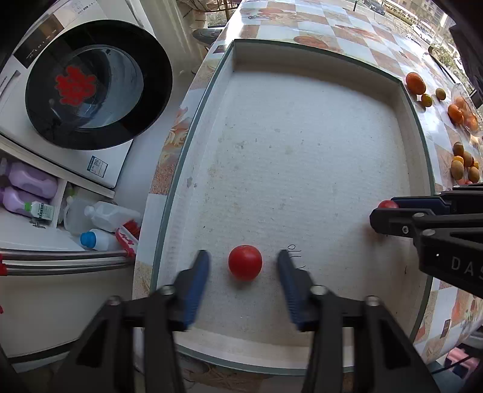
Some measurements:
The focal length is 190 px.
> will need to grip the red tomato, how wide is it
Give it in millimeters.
22 mm
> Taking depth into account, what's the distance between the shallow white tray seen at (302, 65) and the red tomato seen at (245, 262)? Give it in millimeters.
219 mm
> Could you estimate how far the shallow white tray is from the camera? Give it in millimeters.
165 mm
